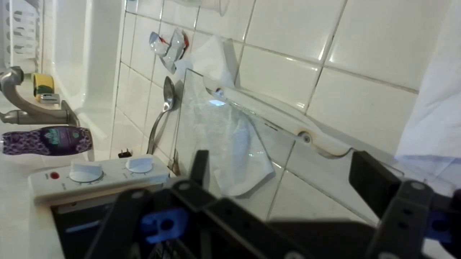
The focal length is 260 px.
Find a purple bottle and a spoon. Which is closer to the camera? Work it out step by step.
Purple bottle: pixel (56, 140), depth ≈ 75.5 cm
Spoon: pixel (168, 86), depth ≈ 43.2 cm
Compare the depths: 43.2 < 75.5
Closer: spoon
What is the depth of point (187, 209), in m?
0.103
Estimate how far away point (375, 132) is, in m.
0.222
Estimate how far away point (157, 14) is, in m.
0.484
